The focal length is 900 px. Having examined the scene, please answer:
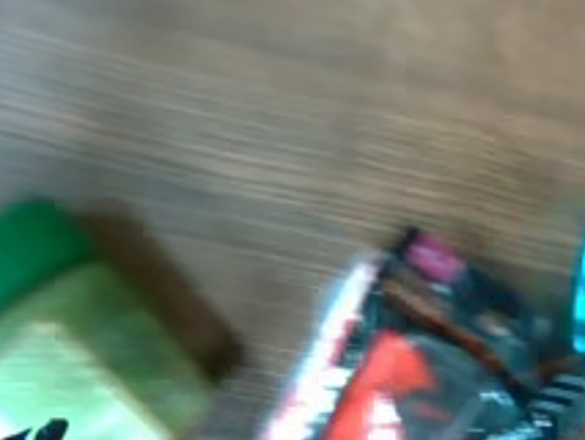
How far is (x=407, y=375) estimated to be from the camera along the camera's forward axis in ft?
0.896

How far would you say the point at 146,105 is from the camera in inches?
12.56

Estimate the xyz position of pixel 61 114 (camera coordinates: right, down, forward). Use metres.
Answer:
(-0.075, -0.036, 0.322)

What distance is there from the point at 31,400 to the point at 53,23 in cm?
12.9

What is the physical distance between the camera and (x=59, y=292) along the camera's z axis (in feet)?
0.884

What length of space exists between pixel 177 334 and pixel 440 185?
10.4 cm

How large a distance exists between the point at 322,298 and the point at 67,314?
8.7cm

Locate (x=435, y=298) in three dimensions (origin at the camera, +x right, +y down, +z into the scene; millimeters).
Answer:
(44, 24, 274)

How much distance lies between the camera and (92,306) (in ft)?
0.892

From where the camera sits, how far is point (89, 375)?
263 millimetres

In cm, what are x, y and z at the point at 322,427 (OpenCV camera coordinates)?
(1.0, 6.2, 27.7)

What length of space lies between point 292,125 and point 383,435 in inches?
4.36

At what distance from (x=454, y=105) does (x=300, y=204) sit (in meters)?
0.063

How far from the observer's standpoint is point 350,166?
313 millimetres

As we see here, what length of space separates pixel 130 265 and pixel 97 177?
0.032m

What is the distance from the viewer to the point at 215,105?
1.038 feet

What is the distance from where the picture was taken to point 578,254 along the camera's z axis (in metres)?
0.306

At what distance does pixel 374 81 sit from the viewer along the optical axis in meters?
0.310
